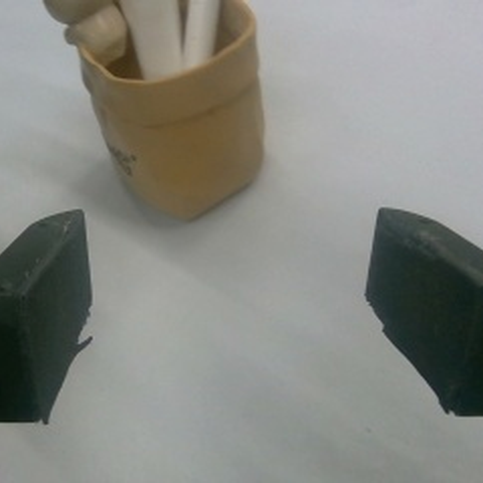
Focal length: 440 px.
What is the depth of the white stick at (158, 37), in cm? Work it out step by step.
Physical span ~ 1.9 cm
Edge pixels: (134, 40), (180, 35)
Apparent span = sqrt((180 - 134)**2 + (40 - 35)**2) = 46 px
Distance = focal length * physical span / apparent span = 440 * 1.9 / 46 = 18.2 cm
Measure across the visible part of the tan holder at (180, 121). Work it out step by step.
Physical span ~ 6.9 cm
Edge pixels: (106, 143), (261, 91)
Apparent span = sqrt((261 - 106)**2 + (143 - 91)**2) = 163 px
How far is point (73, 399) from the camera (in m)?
0.164
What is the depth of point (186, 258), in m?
0.195
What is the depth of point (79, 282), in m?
0.097
